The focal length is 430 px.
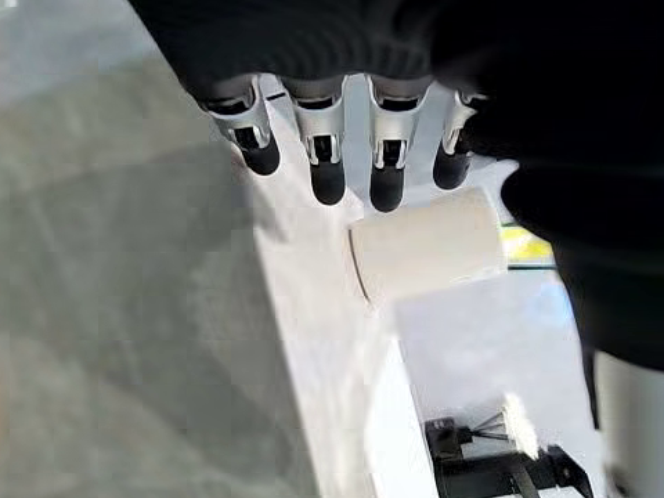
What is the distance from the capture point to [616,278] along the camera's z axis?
0.207 ft

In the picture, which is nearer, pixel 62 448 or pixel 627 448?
pixel 627 448

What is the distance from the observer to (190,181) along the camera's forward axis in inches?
7.39

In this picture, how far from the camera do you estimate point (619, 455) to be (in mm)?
82

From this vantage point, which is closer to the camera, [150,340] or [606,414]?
[606,414]

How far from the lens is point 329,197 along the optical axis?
173 millimetres

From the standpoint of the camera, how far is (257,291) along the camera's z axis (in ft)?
0.593

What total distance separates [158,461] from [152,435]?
0.036 feet

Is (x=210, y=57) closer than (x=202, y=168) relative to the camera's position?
Yes

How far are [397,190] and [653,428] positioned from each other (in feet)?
0.373

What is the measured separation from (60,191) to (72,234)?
0.020 m

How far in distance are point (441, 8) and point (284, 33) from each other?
28 mm

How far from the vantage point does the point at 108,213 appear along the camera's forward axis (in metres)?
0.193

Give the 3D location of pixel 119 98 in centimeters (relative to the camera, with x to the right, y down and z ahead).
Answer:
(-9.0, -6.4, 19.6)

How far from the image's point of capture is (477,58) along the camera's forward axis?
0.059m

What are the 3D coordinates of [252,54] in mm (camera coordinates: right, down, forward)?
(-14, -35, 81)

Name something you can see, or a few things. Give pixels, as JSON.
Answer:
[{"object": "cup", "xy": [425, 244]}]

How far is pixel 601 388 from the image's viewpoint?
81 mm
